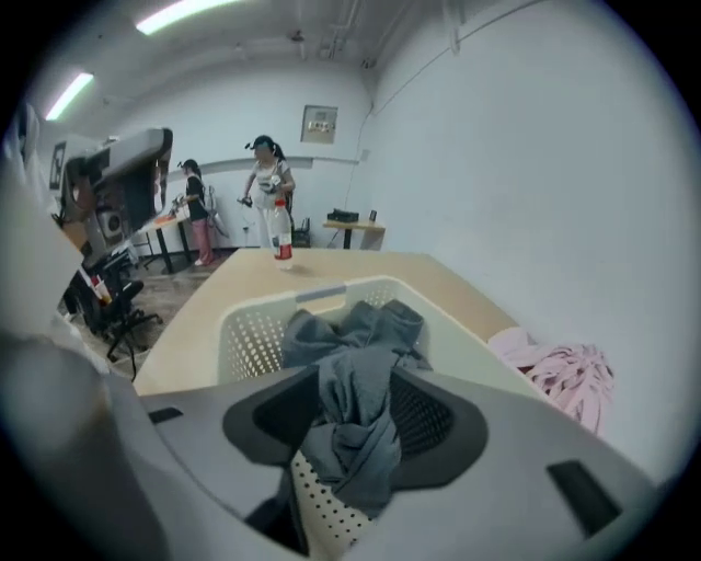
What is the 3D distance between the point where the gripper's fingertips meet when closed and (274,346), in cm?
16.9

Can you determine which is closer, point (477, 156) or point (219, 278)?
point (219, 278)

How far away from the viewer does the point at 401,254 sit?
84.3 centimetres

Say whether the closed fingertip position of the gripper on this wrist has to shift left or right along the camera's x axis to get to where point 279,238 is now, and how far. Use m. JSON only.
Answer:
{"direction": "left", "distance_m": 0.236}

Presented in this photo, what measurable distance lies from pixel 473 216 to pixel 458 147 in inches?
15.54

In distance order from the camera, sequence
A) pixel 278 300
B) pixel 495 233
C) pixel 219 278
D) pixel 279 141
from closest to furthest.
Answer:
pixel 278 300 → pixel 219 278 → pixel 495 233 → pixel 279 141

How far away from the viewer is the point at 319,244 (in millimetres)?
2657

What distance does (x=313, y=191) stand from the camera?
222.3 cm

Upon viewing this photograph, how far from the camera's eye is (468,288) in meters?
0.615

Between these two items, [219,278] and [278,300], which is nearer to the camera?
[278,300]

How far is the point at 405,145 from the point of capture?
42.75 inches

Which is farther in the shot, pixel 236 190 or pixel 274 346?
pixel 236 190

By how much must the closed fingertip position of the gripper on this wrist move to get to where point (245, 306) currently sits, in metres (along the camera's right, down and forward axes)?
(-0.127, -0.023, 0.078)

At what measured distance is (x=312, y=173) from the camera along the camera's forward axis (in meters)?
2.088

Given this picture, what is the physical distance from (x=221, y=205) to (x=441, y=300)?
311.4 cm

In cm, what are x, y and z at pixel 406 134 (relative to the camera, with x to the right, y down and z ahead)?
(43.2, -119.7, 104.3)

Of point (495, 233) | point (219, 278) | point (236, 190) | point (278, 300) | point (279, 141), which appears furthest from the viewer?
point (236, 190)

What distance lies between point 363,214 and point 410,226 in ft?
3.918

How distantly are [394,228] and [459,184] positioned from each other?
727mm

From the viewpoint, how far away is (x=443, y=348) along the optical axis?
0.236 m

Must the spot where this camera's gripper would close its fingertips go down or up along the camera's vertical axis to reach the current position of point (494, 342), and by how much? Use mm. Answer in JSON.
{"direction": "down", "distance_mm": 99}

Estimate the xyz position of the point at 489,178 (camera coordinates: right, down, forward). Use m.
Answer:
(0.566, -0.435, 0.509)

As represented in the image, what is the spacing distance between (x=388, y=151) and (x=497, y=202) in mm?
1357

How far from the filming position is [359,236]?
238.7 cm

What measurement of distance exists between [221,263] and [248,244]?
1.798 ft

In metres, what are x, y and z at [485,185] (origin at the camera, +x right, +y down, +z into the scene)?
(0.560, -0.408, 0.532)

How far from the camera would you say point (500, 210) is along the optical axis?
1.615 ft
